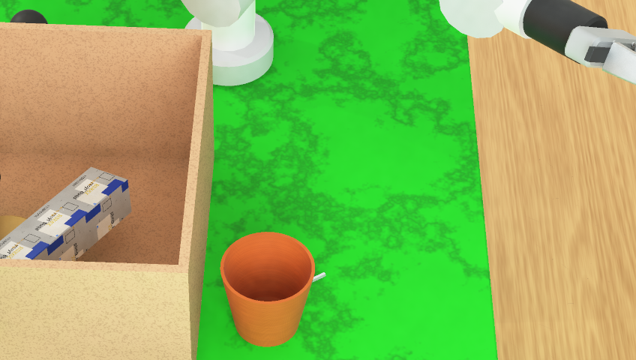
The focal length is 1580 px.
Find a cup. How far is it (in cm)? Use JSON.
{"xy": [267, 280], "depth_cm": 147.0}
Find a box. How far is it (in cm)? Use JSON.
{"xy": [70, 220], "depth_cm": 143.5}
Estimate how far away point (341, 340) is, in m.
1.454
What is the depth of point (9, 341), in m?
1.351
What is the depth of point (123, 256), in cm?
151.1
